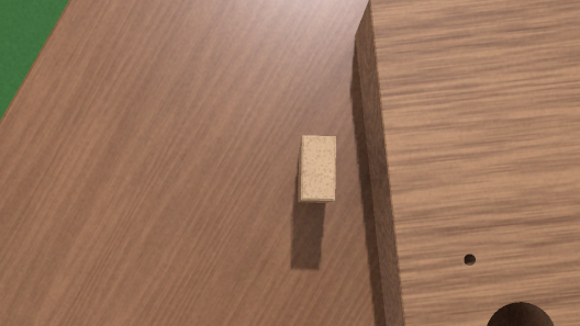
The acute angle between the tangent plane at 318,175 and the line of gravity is 90°.
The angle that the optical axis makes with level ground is 85°.
